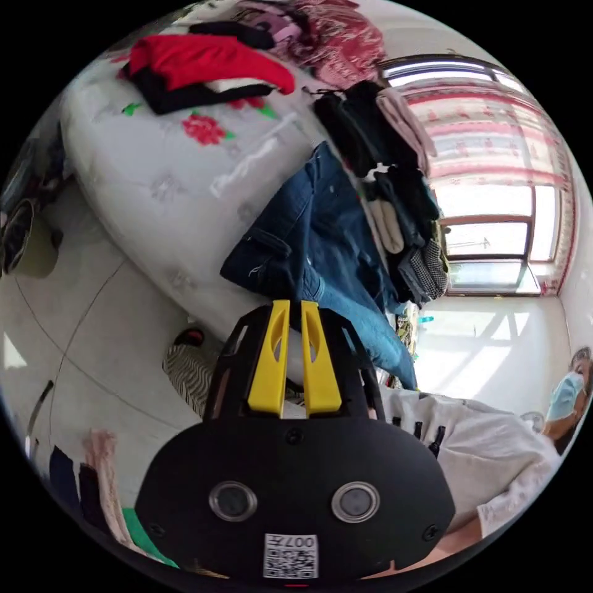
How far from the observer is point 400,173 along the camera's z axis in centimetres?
44.8

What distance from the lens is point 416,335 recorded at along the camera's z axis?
5.704 ft

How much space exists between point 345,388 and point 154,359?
3.018ft

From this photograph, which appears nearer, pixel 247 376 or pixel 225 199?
pixel 247 376

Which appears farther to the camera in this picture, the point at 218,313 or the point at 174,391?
the point at 174,391

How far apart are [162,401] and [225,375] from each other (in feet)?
3.125

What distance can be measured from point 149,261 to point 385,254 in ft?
2.646

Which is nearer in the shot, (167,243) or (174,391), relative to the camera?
(167,243)

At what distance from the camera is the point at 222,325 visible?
201 mm

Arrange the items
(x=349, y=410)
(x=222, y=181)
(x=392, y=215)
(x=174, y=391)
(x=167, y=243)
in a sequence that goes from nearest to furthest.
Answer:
(x=349, y=410) → (x=167, y=243) → (x=222, y=181) → (x=392, y=215) → (x=174, y=391)

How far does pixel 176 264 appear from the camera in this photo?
0.503ft

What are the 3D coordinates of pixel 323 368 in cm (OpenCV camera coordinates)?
(1.2, 3.1, 7.5)

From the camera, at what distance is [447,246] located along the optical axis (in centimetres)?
154.5

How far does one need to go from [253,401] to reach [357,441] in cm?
4.1

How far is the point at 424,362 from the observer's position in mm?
1691

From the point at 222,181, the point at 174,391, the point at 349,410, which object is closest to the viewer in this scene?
the point at 349,410

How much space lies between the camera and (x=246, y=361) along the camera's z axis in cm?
7.6

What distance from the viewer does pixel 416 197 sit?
45.0 centimetres

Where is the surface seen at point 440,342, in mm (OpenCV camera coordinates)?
(1733, 500, 1644)

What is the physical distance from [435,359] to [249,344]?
2361mm

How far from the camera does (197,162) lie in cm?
14.8

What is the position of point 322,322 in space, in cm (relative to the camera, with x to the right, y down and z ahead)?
(1.4, 1.2, 10.1)

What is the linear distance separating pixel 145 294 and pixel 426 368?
2609 mm
